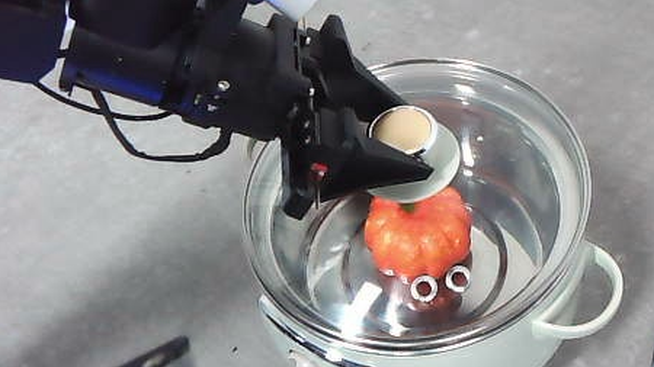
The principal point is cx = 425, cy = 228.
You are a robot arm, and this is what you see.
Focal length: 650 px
- How far and in which direction is the orange pumpkin from the gripper's fingertips? Give it as x, y, z in centimetres using camera axes x right, y up, z backward.
= (-0.7, 1.9, -33.5)
- How is the lid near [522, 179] positioned relative to the gripper's fingertips? Answer with x, y, z in centimetres, where the camera axes are x right, y up, z backward.
= (7.6, 6.5, -38.3)
